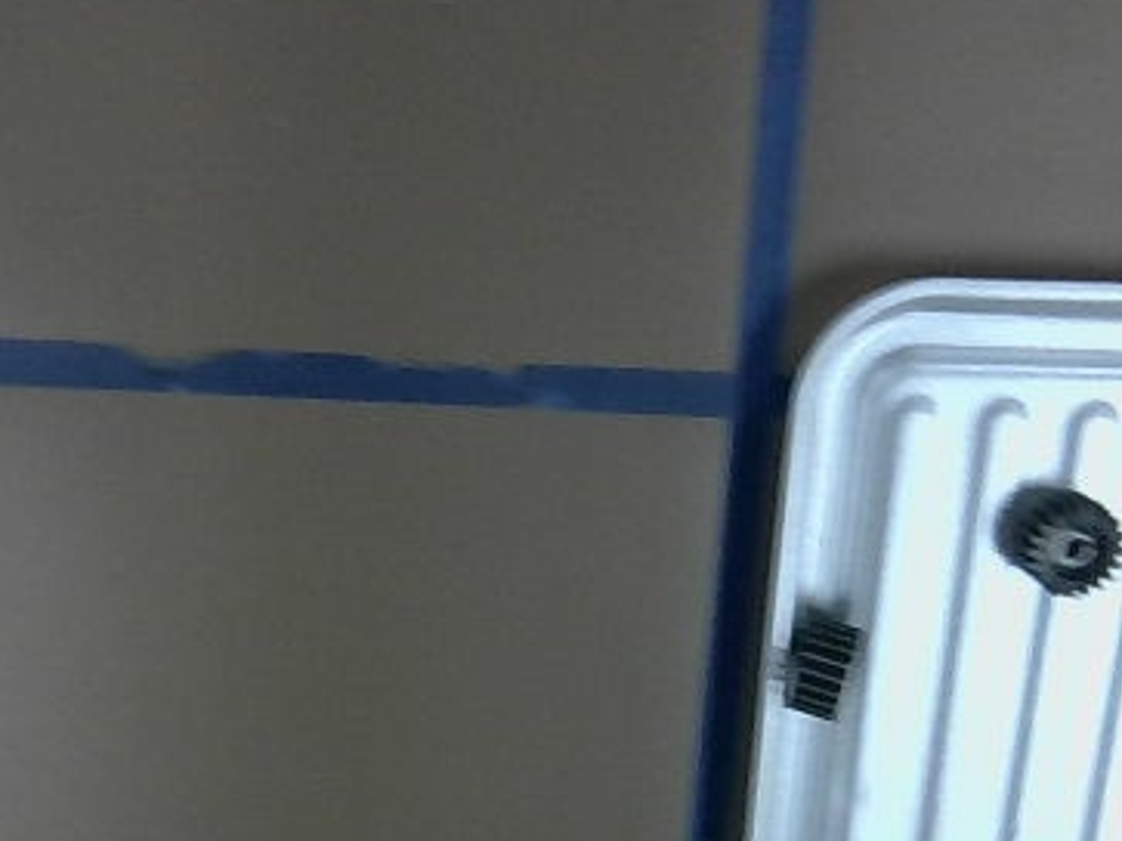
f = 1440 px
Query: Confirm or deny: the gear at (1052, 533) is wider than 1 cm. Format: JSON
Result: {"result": true}
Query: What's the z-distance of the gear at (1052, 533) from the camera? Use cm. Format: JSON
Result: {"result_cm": 31.1}
